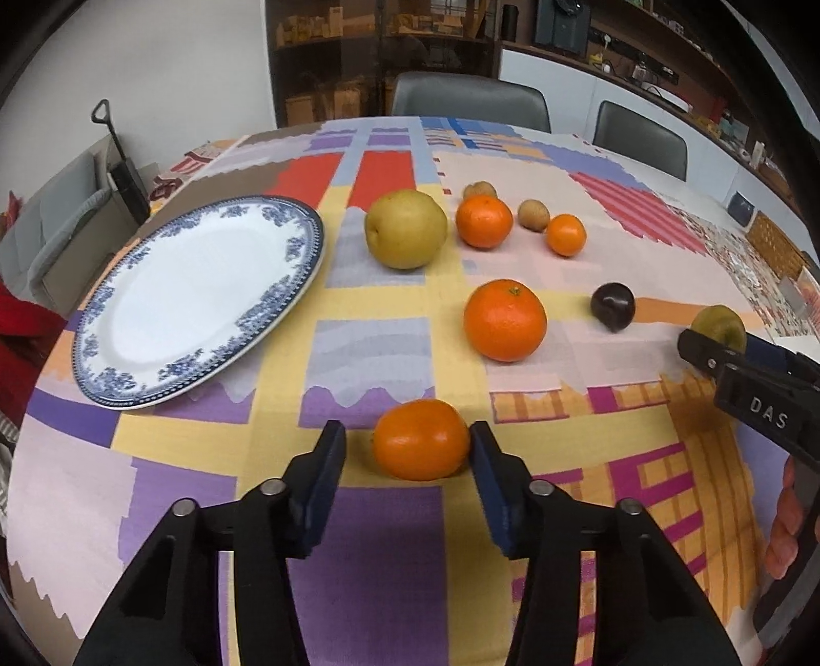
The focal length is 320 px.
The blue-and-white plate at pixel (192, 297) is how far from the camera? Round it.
Around 0.17 m.
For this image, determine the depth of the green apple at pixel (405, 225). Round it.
Around 0.16 m.
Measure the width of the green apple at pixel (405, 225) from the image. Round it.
Around 0.05 m.
